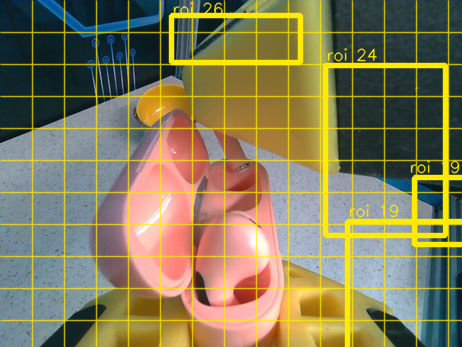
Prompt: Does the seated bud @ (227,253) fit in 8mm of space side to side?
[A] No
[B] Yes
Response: A

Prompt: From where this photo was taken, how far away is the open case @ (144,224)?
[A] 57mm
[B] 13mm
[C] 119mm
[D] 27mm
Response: A

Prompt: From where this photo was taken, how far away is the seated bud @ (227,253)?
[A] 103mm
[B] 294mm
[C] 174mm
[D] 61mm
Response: D

